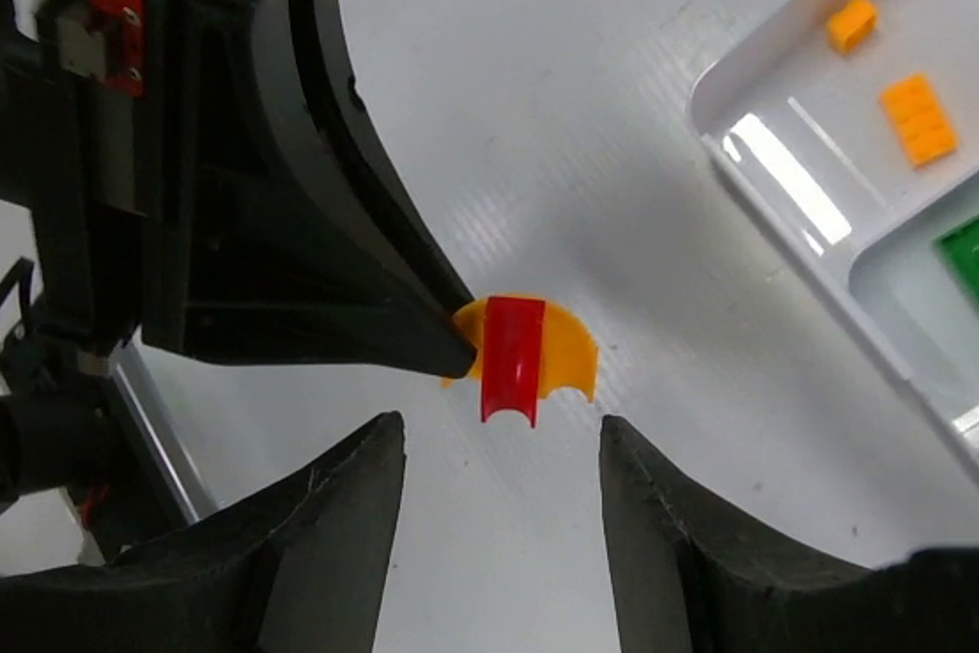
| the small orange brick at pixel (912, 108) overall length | 3 cm |
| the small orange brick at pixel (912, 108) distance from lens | 26 cm |
